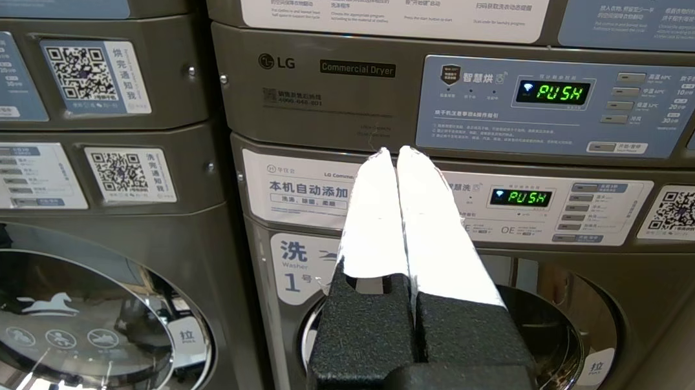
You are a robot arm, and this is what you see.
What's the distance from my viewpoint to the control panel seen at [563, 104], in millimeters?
425 millimeters

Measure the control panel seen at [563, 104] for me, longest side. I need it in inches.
11.1 inches

